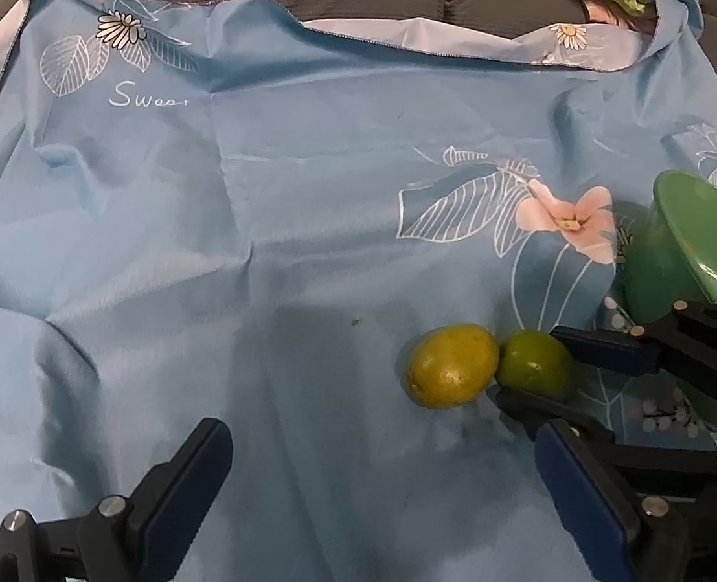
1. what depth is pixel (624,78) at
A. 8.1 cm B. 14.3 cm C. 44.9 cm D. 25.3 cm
C
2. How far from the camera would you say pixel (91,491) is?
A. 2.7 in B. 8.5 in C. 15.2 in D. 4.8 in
D
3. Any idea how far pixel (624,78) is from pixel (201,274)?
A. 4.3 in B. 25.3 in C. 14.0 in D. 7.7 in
B
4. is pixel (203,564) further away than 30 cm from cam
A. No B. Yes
A
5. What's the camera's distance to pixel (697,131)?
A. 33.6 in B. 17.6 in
B
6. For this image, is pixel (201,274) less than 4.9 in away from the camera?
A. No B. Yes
A
